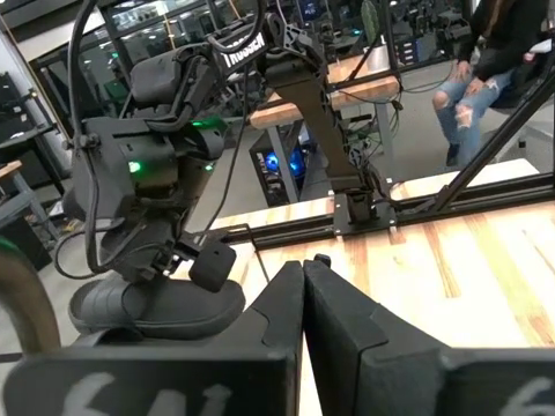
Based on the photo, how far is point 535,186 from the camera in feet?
2.39

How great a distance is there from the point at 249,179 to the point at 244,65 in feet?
10.16

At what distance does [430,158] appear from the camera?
9.368 feet

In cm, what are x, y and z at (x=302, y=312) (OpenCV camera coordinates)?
(0.5, 2.0, 7.3)

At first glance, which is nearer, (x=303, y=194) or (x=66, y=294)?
(x=303, y=194)

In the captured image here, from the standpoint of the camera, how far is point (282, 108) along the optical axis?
202.7 cm

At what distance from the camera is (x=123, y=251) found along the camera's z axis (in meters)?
0.35

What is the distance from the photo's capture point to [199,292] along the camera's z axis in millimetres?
469

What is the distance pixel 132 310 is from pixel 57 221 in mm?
4032

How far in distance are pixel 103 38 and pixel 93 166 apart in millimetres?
5164

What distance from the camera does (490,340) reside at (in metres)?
0.49

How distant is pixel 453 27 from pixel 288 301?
78.15 inches

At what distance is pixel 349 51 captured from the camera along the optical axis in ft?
7.90

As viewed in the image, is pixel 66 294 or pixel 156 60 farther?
pixel 66 294

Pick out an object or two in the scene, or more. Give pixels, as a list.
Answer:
- person (487, 58)

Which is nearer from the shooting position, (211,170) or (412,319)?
(211,170)

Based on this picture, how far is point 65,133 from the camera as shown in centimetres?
462.2

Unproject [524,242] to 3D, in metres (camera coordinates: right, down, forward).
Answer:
(0.411, 0.057, 0.627)
